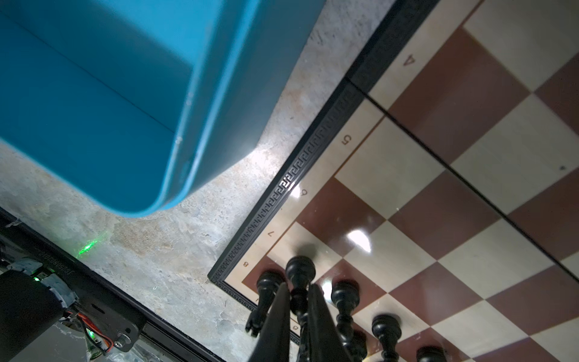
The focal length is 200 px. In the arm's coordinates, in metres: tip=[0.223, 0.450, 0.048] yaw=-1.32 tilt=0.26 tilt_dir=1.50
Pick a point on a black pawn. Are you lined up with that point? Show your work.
Black pawn: at (300, 270)
Going straight down, the gripper lands at: (299, 278)
Offset right in the picture ≈ 0.000 m
Offset up in the picture ≈ -0.002 m
Picture right, in the arm's axes = (cos(yaw), sin(yaw)) = (cos(-1.32), sin(-1.32)) = (0.248, -0.969)
Picture up, in the arm's axes = (-sin(yaw), cos(yaw)) = (0.969, 0.248)
Move = offset right × picture right + offset up × picture up = 0.000 × (0.248, -0.969) + (-0.002) × (0.969, 0.248) = (-0.002, 0.000) m
Goal = tip + move = (0.223, 0.450) + (-0.002, 0.000) = (0.221, 0.450) m
Length of the move = √((-0.002)² + 0.000²) = 0.002 m
Lined up (within 0.02 m)? 0.002 < 0.02, so yes
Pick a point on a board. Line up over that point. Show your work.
Board: at (391, 163)
Going straight down, the gripper lands at: (299, 278)
Offset right in the picture ≈ 0.036 m
Offset up in the picture ≈ 0.056 m
Picture right, in the arm's axes = (cos(yaw), sin(yaw)) = (cos(-1.32), sin(-1.32)) = (0.248, -0.969)
Picture up, in the arm's axes = (-sin(yaw), cos(yaw)) = (0.969, 0.248)
Move = offset right × picture right + offset up × picture up = 0.036 × (0.248, -0.969) + 0.056 × (0.969, 0.248) = (0.063, -0.021) m
Goal = tip + move = (0.223, 0.450) + (0.063, -0.021) = (0.286, 0.429) m
Length of the move = √(0.063² + (-0.021)²) = 0.066 m
Already lined up (within 0.02 m)? 0.066 ≥ 0.02, so no
